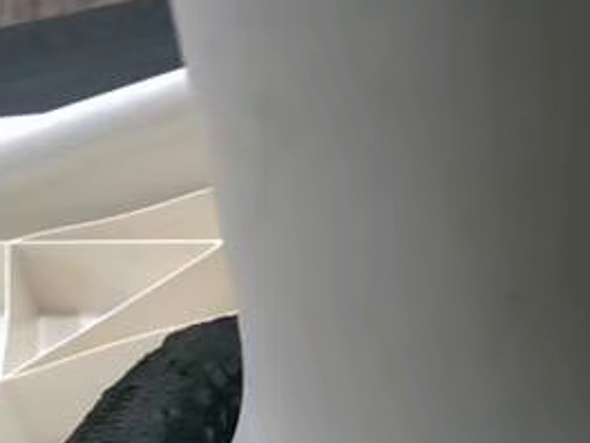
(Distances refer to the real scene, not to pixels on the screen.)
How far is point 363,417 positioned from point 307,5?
0.03 m

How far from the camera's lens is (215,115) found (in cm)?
6.4

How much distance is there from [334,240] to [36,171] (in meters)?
0.36

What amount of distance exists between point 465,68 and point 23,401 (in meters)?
0.25

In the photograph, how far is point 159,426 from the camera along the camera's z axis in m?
0.07

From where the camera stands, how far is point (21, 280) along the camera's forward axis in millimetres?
365

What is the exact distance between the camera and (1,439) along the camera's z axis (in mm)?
271

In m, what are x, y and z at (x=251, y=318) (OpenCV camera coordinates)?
(-0.003, 0.007, 0.062)

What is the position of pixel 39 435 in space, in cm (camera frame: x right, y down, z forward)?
(-7.4, 6.3, 27.7)

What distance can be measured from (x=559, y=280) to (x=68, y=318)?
0.32 metres

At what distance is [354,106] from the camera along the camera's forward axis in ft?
0.19

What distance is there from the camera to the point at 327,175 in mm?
59

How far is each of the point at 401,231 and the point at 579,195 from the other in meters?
0.01

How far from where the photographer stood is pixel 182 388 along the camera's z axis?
74 mm

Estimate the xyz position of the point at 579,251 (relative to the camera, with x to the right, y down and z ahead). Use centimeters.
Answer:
(1.8, 0.2, 5.5)

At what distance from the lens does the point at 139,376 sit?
3.10 inches

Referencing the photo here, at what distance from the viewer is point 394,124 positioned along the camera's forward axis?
58 millimetres
